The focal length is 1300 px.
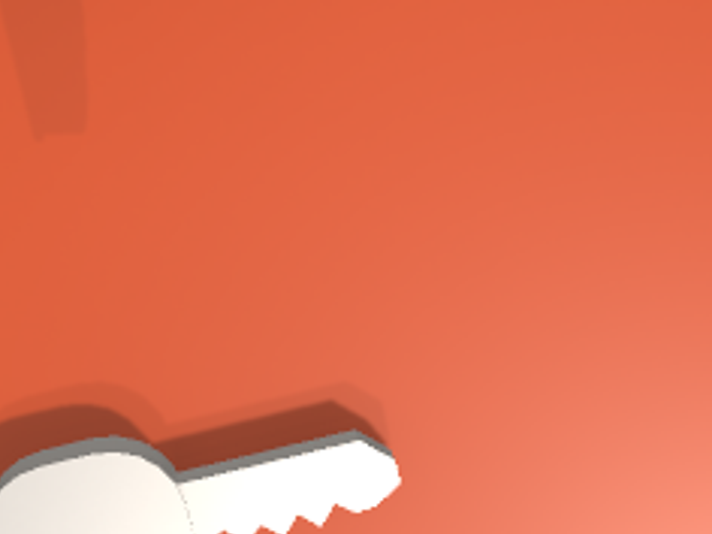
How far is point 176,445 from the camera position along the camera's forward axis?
13.2cm

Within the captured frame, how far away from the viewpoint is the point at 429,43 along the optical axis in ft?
0.400

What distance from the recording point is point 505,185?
12.8 centimetres

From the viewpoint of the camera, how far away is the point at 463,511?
0.140 metres

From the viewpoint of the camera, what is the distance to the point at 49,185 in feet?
0.394

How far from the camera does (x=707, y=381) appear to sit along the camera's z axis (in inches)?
5.49

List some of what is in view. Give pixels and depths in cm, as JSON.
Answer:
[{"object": "key", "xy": [155, 520], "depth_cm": 13.1}]

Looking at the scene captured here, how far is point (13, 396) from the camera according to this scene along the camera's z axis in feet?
0.416
